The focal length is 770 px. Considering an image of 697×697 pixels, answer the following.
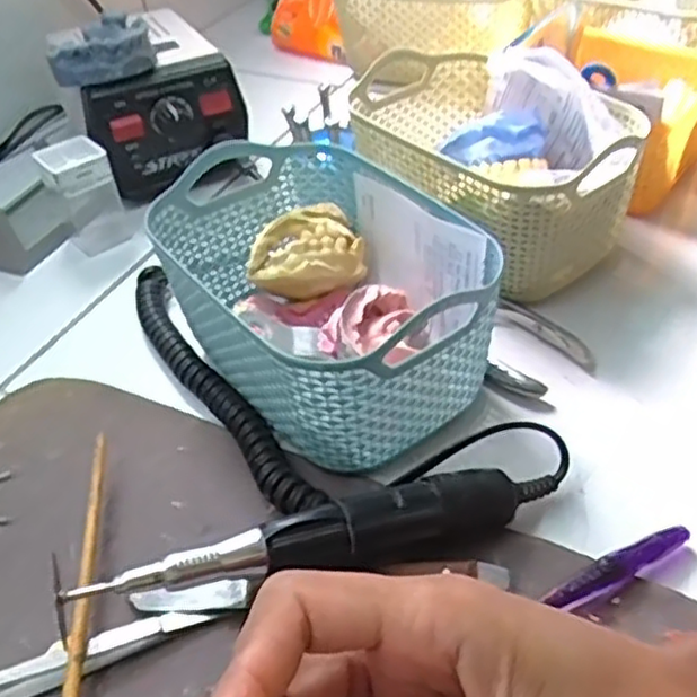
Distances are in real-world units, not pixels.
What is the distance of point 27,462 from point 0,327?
0.136 meters

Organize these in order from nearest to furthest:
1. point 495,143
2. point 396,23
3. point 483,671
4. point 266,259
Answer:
1. point 483,671
2. point 266,259
3. point 495,143
4. point 396,23

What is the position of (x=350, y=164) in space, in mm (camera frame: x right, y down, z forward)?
(2, -99, 418)

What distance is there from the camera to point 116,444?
1.266 ft

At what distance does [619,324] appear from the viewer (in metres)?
0.424

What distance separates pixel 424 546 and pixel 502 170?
9.12 inches

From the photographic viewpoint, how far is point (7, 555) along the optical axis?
344 millimetres

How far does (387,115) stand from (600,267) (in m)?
0.168

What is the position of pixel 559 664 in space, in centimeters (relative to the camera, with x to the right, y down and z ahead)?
(5.1, 7.6, 18.0)

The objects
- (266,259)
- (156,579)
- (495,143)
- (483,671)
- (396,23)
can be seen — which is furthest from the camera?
(396,23)

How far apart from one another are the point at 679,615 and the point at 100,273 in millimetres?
375

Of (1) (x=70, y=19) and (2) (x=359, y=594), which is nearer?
(2) (x=359, y=594)

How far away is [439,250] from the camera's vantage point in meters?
0.376

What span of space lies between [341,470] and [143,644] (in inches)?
4.25

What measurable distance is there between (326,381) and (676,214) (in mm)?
306

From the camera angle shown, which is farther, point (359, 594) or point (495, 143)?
point (495, 143)

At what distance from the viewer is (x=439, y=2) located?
0.596 meters

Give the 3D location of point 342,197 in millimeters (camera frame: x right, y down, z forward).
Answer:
(-3, -84, 437)

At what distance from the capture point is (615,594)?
295mm

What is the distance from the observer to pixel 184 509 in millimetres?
353

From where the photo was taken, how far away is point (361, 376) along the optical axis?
1.001 feet

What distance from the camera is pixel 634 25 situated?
0.562 meters

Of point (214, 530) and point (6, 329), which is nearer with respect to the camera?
point (214, 530)
